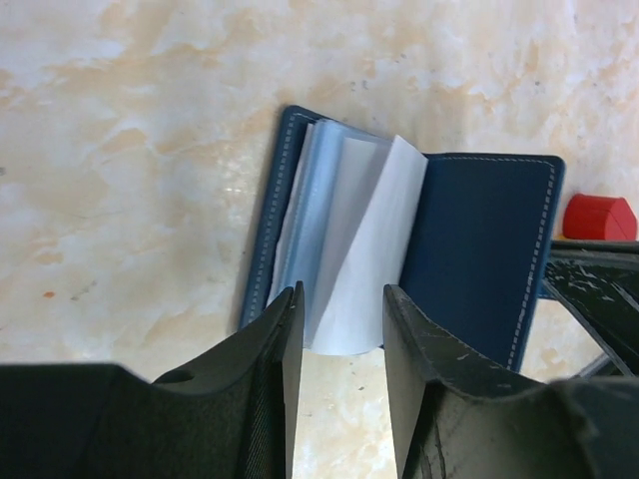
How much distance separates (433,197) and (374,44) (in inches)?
2.97

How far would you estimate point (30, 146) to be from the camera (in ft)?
0.444

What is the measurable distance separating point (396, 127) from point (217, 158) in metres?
0.094

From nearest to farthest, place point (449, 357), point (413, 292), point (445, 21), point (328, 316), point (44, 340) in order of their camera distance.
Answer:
point (449, 357) < point (44, 340) < point (328, 316) < point (413, 292) < point (445, 21)

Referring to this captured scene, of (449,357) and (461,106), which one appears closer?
(449,357)

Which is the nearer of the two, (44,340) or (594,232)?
(44,340)

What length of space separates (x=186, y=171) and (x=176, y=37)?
46 millimetres

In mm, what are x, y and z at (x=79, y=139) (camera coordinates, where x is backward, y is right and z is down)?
(-142, -77, -32)

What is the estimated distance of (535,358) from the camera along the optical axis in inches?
13.47

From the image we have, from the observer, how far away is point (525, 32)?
256 mm

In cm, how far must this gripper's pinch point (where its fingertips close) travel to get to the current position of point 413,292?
6.0

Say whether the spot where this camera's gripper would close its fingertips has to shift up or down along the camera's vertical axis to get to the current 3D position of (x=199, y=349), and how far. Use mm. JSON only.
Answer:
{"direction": "down", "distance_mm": 26}

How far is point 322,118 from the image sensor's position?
185mm

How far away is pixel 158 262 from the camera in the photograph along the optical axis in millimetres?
163

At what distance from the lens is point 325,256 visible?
18.0 cm

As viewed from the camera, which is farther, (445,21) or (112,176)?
(445,21)

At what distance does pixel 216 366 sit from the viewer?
7.9cm

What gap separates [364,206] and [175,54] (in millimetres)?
89

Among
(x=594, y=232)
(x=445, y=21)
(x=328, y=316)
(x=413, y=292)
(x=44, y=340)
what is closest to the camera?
(x=44, y=340)

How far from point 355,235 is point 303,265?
2.6cm

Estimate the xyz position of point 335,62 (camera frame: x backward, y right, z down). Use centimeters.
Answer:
(-18.8, 0.7, -7.7)

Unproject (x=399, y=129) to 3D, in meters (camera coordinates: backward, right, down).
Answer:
(-0.215, 0.041, -0.055)

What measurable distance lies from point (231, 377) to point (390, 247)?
0.416 ft

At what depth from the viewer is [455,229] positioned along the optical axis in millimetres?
186

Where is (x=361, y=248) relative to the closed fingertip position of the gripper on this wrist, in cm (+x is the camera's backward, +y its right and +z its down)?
(-2.7, 0.9, -1.6)

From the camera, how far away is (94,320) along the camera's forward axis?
154 mm

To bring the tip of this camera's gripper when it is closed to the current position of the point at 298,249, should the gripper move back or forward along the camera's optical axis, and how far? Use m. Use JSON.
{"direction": "forward", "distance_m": 0.031}
